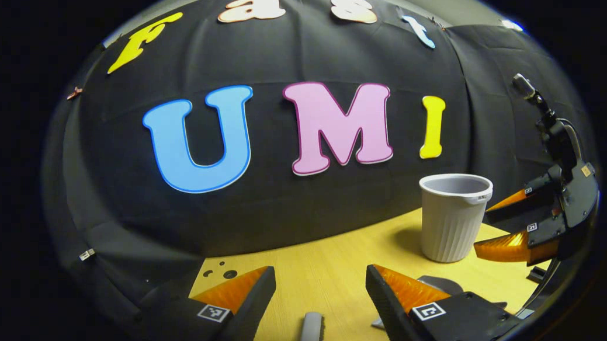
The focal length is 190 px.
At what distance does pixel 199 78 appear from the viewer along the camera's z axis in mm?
364

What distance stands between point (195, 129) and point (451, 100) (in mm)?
948

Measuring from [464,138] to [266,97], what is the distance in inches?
34.56

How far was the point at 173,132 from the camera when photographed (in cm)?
37.2

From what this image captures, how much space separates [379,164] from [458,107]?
22.54 inches

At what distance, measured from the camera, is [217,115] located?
40.0cm

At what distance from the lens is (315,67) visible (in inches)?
17.16

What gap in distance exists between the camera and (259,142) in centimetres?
45.0

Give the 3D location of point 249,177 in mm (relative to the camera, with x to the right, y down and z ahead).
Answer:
(-138, 18, 463)

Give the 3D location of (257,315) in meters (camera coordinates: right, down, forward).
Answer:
(-0.031, 0.096, 0.077)

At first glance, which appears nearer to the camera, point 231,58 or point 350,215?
point 231,58

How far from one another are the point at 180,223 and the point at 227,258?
0.693 feet

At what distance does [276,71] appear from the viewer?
41.3cm

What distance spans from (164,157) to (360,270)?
617 millimetres

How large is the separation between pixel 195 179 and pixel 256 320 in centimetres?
42.2

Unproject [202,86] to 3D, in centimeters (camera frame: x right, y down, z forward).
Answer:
(-25.4, -24.0, 37.2)

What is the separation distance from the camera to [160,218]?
40.7 cm

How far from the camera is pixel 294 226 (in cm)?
53.5

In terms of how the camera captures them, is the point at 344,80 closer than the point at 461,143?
Yes

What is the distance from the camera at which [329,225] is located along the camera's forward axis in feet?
1.858

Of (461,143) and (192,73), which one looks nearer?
(192,73)
